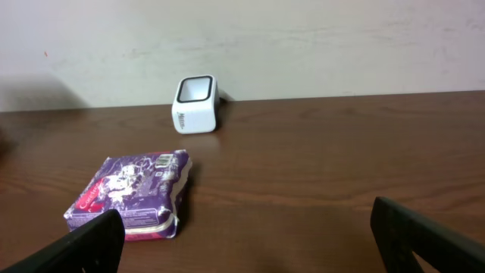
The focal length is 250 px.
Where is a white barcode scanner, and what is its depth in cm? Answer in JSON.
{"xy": [195, 101], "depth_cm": 49.5}
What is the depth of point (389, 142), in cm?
40.3
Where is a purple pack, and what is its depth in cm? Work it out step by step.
Location: (137, 184)
Opposite edges: (75, 200), (182, 193)
Apparent span = sqrt((182 - 75)^2 + (200 - 193)^2) = 107 px
True span ≈ 12.7 cm
Distance = focal length * true span / apparent span = 250 * 12.7 / 107 = 29.7 cm
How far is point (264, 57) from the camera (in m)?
0.566
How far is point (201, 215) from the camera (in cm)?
32.3
